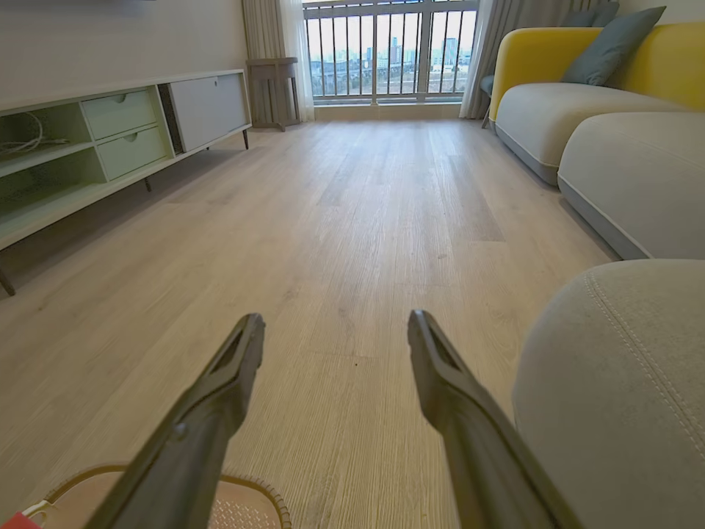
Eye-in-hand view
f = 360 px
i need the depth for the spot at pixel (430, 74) 395 cm
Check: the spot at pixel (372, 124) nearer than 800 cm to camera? yes
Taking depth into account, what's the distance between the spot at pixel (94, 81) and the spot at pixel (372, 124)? 244 cm
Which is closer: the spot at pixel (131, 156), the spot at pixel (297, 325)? the spot at pixel (297, 325)
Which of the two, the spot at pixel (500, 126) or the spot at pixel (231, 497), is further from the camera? the spot at pixel (500, 126)
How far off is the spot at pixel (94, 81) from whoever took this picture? 164 cm
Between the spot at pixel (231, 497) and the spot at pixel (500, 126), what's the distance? 272 cm
